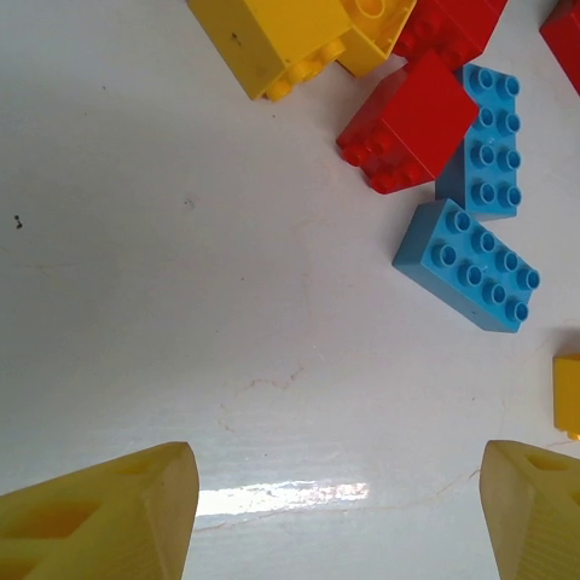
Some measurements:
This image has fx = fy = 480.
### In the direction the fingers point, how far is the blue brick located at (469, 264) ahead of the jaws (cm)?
11.3 centimeters

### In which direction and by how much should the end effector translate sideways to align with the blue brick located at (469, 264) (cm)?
Right by 5.5 centimeters

